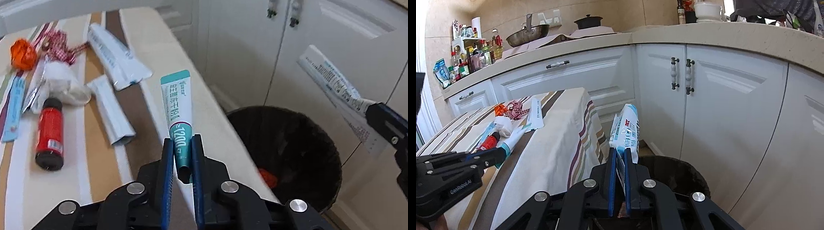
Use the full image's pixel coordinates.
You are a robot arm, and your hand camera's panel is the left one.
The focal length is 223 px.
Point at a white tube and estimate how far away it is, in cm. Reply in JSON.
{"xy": [110, 113], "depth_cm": 18.1}
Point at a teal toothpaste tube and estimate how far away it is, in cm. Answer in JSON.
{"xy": [177, 105], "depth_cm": 12.3}
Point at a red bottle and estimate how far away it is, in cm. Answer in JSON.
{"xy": [50, 134], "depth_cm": 14.7}
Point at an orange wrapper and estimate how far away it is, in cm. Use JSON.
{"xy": [22, 58], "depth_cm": 24.0}
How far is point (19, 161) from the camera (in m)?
0.146
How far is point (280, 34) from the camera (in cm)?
57.1
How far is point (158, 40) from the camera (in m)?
0.315
